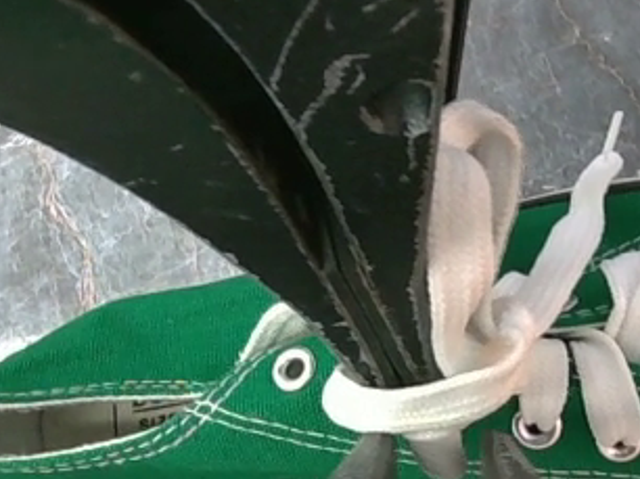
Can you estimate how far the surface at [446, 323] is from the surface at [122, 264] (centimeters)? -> 16.8 centimeters.
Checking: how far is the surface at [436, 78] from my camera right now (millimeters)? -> 82 millimeters.
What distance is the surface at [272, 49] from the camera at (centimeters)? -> 7.4 centimeters.
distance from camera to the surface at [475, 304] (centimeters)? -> 12.7 centimeters.
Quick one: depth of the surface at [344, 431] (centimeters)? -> 16.5 centimeters.
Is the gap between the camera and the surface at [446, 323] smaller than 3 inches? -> No.
